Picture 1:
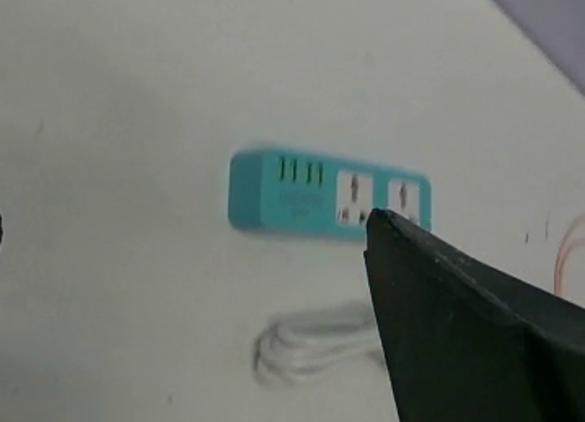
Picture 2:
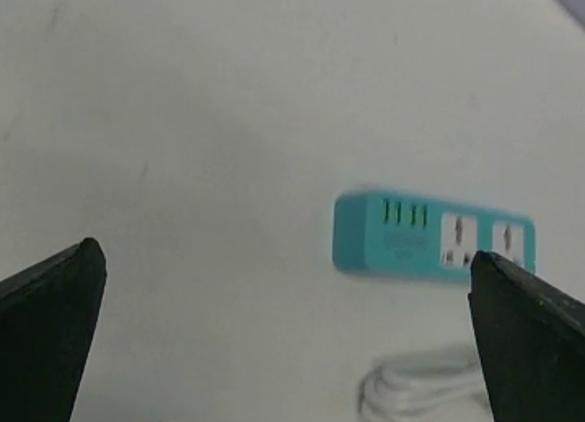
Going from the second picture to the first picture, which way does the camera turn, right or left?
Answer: right
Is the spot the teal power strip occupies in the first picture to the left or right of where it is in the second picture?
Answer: left
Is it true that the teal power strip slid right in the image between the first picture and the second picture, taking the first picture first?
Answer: yes
